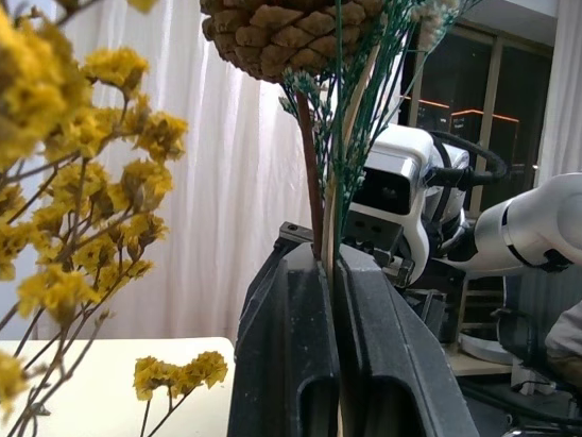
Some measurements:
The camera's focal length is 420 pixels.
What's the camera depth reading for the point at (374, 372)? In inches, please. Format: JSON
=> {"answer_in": 2.4}
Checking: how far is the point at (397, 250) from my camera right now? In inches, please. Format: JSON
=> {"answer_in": 8.9}
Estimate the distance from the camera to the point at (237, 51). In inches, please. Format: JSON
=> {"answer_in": 3.8}
